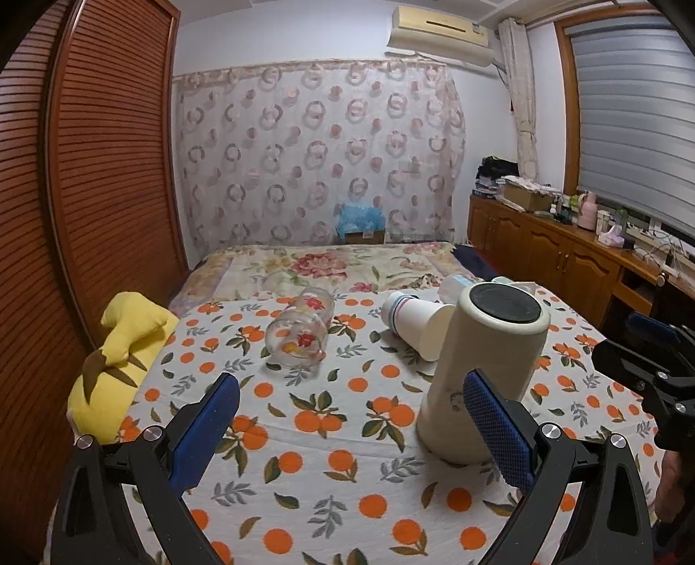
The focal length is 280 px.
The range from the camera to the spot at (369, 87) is 1.79 meters.
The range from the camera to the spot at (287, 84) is 1.72 meters.
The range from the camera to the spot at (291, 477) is 0.18 meters.
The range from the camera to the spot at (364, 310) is 0.42 meters.
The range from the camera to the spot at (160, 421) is 0.22 meters.
